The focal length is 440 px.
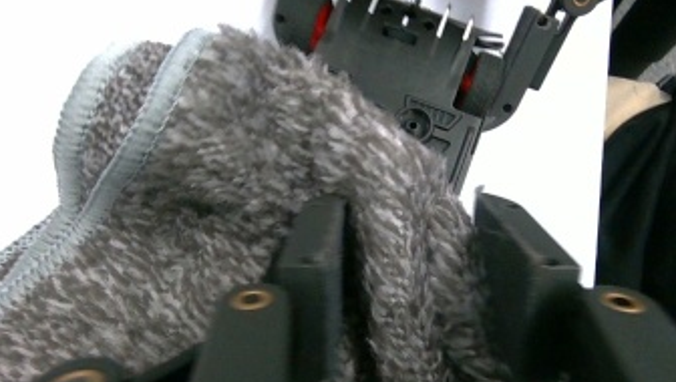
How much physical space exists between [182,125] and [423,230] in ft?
0.238

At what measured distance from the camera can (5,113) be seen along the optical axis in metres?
0.155

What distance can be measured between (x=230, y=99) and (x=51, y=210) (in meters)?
0.082

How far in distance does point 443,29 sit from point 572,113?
0.267 ft

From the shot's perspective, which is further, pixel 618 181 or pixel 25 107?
pixel 618 181

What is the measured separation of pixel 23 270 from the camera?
0.366 ft

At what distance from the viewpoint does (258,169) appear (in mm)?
105

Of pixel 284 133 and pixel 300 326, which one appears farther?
pixel 284 133

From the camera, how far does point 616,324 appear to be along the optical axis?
60 mm

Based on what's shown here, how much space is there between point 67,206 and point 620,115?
346 mm

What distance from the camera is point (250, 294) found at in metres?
0.071

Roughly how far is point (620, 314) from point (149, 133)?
4.56 inches

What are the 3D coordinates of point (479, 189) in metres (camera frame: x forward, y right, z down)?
(0.163, 0.054, 0.000)

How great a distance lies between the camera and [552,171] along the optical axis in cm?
16.9

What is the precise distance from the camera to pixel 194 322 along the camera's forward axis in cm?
10.4

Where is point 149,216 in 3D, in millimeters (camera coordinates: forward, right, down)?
(118, -49, 7)

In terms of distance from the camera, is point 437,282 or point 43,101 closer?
point 437,282

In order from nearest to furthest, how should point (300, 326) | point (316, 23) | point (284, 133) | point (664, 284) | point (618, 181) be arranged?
point (300, 326) → point (284, 133) → point (316, 23) → point (664, 284) → point (618, 181)

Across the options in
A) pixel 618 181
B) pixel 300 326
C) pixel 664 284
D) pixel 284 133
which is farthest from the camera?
pixel 618 181

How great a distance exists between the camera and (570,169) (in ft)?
0.559

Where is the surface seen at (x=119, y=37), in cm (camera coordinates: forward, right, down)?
(16.7, -8.0, -5.6)

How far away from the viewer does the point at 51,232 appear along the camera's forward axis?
0.116 meters

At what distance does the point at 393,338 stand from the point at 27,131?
14.1 cm
